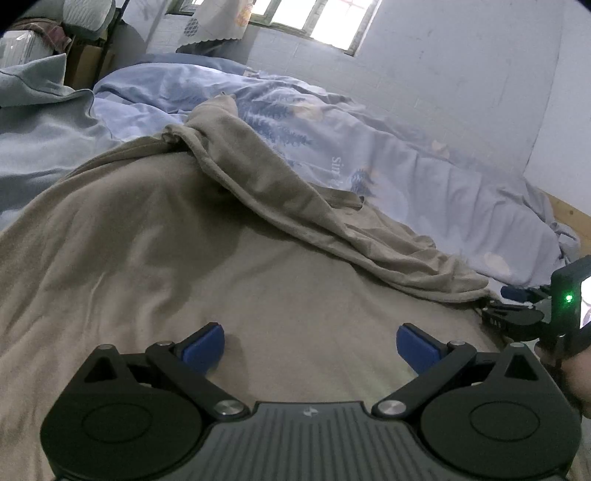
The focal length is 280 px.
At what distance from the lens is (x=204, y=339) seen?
0.11 metres

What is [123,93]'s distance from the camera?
555mm

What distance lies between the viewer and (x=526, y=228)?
0.71 m

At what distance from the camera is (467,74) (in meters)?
0.95

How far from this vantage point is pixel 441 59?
927mm

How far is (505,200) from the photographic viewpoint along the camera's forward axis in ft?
2.56

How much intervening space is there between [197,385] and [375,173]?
665 mm

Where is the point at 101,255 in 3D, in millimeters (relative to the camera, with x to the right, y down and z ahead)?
(-107, -2, 112)

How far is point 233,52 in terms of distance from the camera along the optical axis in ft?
2.93

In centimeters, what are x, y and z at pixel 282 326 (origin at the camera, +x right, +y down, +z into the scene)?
(-1.6, 4.0, 16.3)

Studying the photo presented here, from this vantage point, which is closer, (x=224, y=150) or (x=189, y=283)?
(x=189, y=283)

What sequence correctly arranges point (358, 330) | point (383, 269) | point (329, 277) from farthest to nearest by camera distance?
point (383, 269), point (329, 277), point (358, 330)

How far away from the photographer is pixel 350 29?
95.4 centimetres

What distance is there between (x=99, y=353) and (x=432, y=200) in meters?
0.76

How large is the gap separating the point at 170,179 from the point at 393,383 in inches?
7.61

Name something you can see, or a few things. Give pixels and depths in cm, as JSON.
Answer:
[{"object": "beige garment", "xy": [184, 241], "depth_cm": 15.8}, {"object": "pale blue printed duvet", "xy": [406, 158], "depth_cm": 71.8}]

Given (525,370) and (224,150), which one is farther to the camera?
(224,150)

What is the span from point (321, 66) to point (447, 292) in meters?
1.08
